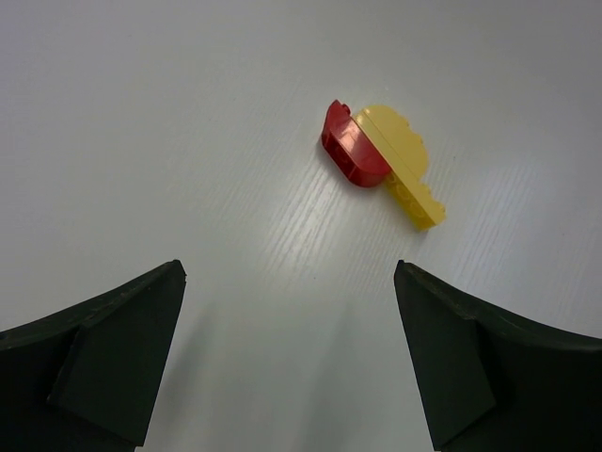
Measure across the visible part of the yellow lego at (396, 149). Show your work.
Actual size: about 9.0 cm
Endpoints: (376, 105), (433, 225)
Apparent size = sqrt((433 - 376)^2 + (225 - 105)^2) = 133 px
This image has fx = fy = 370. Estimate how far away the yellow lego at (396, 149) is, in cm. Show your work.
Distance = focal length * actual size / apparent size = 370 * 9.0 / 133 = 25.0 cm
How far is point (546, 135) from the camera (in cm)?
29.2
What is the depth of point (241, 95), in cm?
28.5
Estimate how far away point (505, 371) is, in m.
0.07
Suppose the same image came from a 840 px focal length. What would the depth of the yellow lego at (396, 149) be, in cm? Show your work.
Distance = focal length * actual size / apparent size = 840 * 9.0 / 133 = 56.8 cm
